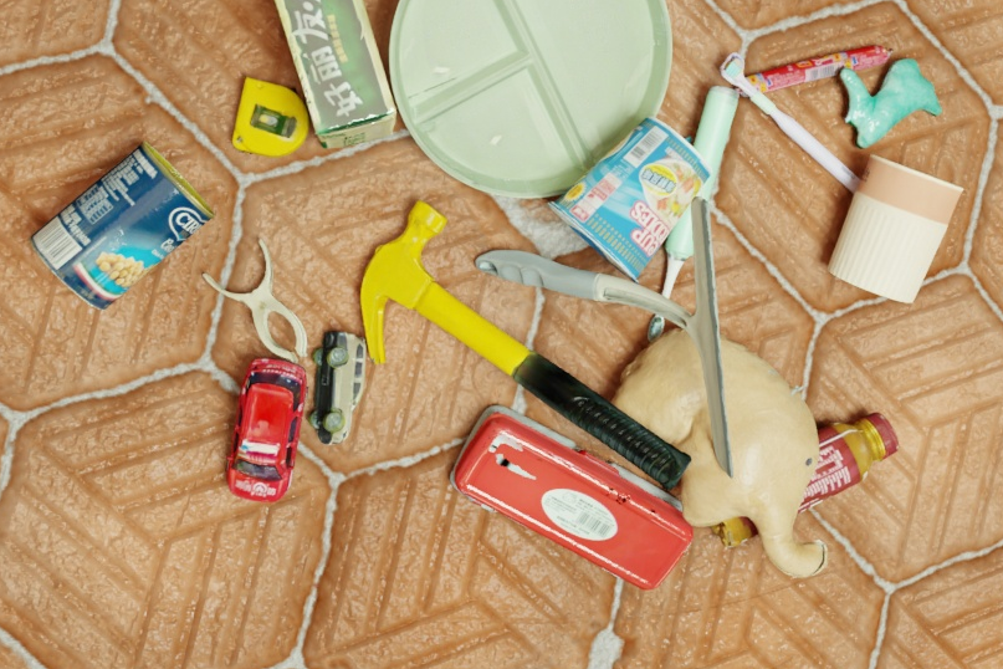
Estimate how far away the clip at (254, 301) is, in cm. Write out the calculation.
Edge pixels: (202, 275), (303, 362)
Real size ≈ 10.5 cm
Apparent size = √((303 − 202)² + (362 − 275)²) = 133 px
Focal length ≈ 1140 px
Distance from the camera = focal length × real size / apparent size = 1140 × 10.5 / 133 = 90.0 cm
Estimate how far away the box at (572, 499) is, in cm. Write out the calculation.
Edge pixels: (466, 439), (683, 554)
Real size ≈ 20.6 cm
Apparent size = √((683 − 466)² + (554 − 439)²) = 246 px
Distance from the camera = focal length × real size / apparent size = 1140 × 20.6 / 246 = 95.5 cm
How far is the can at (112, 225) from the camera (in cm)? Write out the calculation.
Edge pixels: (60, 279), (181, 175)
Real size ≈ 12.0 cm
Apparent size = √((181 − 60)² + (279 − 175)²) = 160 px
Distance from the camera = focal length × real size / apparent size = 1140 × 12.0 / 160 = 85.5 cm
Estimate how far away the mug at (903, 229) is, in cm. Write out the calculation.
Edge pixels: (917, 170), (868, 291)
Real size ≈ 11.3 cm
Apparent size = √((917 − 868)² + (291 − 170)²) = 131 px
Distance from the camera = focal length × real size / apparent size = 1140 × 11.3 / 131 = 98.3 cm
